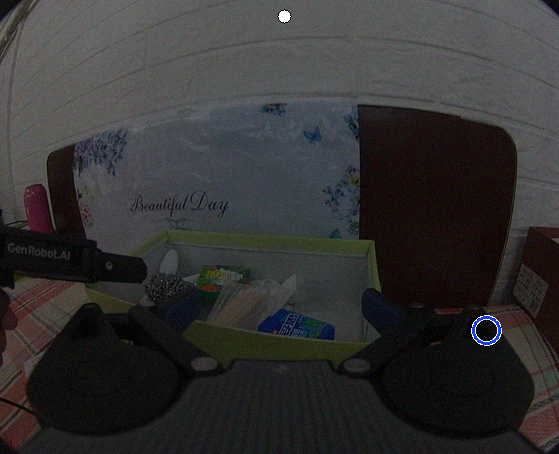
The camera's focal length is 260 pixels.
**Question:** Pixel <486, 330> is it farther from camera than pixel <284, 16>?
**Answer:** no

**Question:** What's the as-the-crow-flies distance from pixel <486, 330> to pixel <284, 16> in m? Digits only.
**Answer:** 0.353

